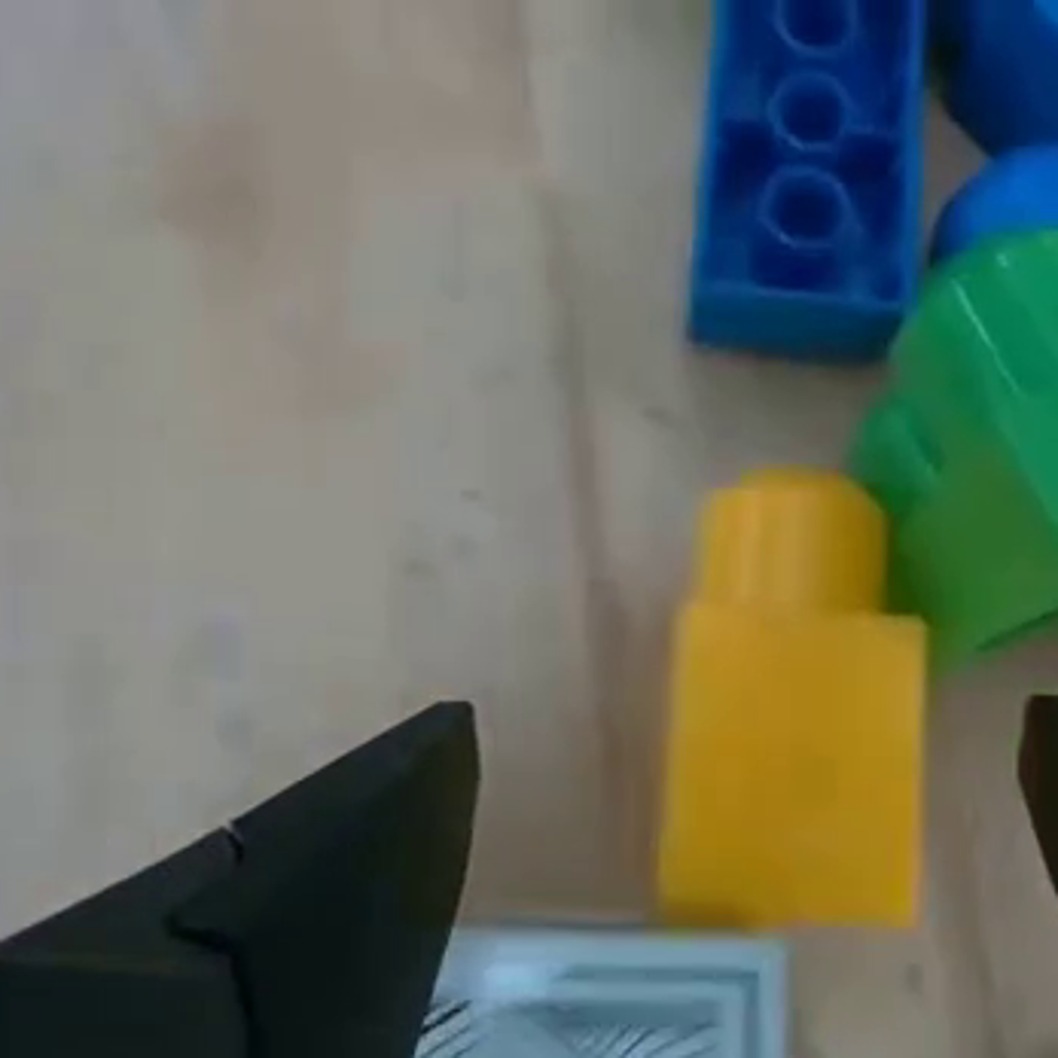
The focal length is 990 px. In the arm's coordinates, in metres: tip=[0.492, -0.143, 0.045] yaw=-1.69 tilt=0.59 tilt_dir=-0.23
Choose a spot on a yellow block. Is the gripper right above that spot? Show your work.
Yellow block: at (797, 736)
Spot straight below the gripper: (723, 738)
Gap right in the picture ≈ 0.009 m
Gap up in the picture ≈ 0.000 m
Picture right, in the arm's axes = (cos(yaw), sin(yaw)) = (cos(-1.69), sin(-1.69)) = (-0.119, -0.993)
Picture up, in the arm's axes = (-sin(yaw), cos(yaw)) = (0.993, -0.119)
Move = gap right × picture right + gap up × picture up = 0.009 × (-0.119, -0.993) + 0.000 × (0.993, -0.119) = (-0.001, -0.009) m
New position = tip + move = (0.492, -0.143) + (-0.001, -0.009) = (0.491, -0.152) m
Length of the move = √((-0.001)² + (-0.009)²) = 0.009 m
Lined up (within 0.02 m)? 0.009 < 0.02, so yes
